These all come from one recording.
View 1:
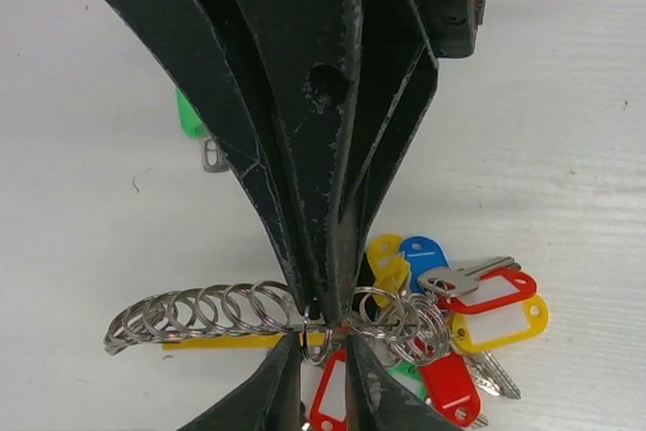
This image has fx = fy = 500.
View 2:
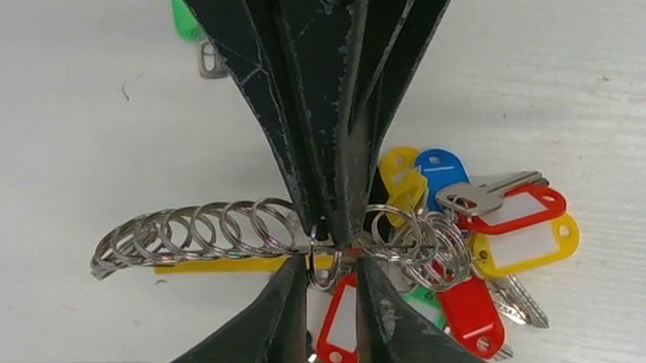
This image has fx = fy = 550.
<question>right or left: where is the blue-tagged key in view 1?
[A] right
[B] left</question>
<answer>[A] right</answer>
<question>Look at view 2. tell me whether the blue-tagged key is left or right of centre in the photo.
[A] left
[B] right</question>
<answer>[B] right</answer>
